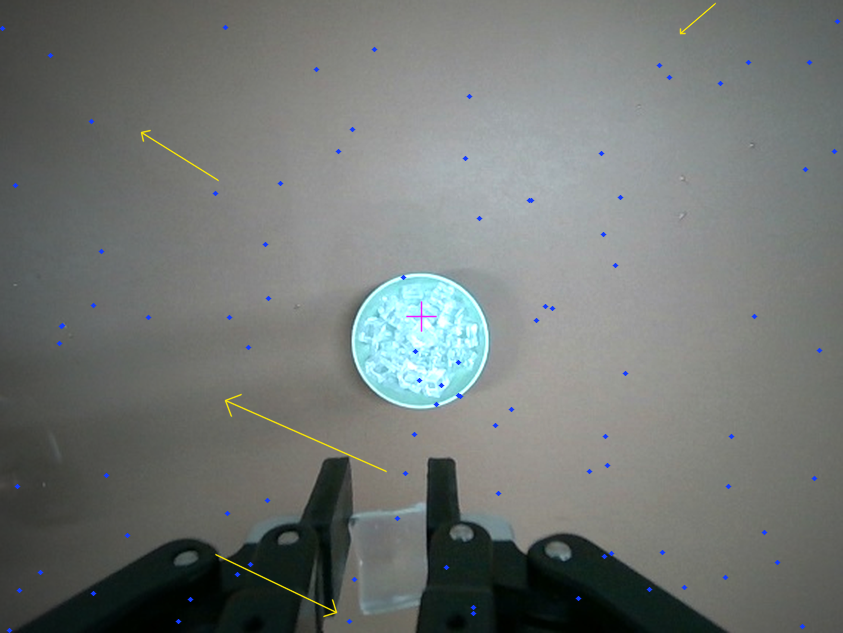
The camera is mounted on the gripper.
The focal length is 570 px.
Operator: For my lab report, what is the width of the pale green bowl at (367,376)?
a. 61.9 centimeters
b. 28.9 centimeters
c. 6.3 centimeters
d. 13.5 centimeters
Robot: d
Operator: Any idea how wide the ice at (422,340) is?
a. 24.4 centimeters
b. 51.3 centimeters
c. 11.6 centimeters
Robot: c
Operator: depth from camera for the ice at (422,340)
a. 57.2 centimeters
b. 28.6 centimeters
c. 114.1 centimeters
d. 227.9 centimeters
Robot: a
